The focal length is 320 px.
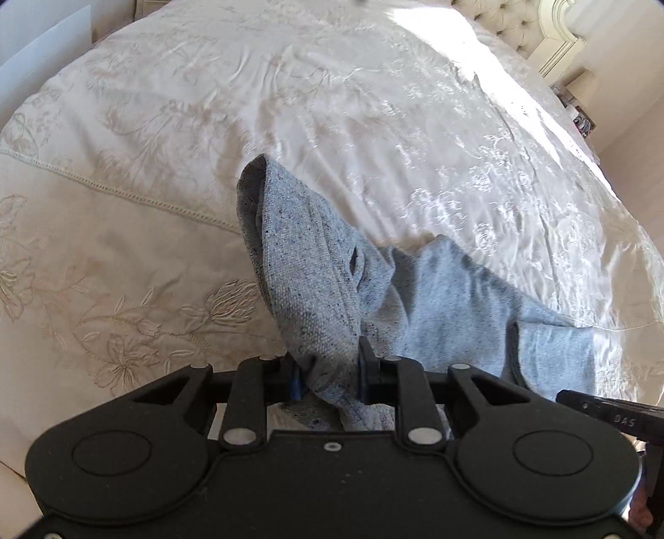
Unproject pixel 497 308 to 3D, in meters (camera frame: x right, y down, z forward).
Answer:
(0.189, 0.044, 0.325)

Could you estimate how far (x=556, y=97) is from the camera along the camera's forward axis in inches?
45.23

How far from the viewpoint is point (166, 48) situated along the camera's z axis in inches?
12.98

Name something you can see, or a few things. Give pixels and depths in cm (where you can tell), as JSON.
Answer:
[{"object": "bedspread", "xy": [162, 144], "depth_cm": 26.1}, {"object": "pants", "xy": [314, 291]}]

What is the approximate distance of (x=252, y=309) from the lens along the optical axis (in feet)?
0.718

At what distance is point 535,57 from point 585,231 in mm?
1384

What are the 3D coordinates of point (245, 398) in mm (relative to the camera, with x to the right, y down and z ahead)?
(-22, 33, 74)

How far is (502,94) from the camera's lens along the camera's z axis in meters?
0.823

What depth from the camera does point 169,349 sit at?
0.605ft

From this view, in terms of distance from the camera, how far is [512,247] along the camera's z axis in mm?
417

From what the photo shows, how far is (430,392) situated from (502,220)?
0.444 metres

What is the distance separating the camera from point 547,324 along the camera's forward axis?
1.181 feet

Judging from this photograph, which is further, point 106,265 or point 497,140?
point 497,140

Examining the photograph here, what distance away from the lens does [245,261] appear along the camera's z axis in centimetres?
23.2

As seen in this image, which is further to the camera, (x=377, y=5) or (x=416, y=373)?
(x=377, y=5)

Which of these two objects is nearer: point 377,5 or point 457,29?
point 377,5

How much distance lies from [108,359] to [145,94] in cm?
30.0

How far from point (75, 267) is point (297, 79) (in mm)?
374
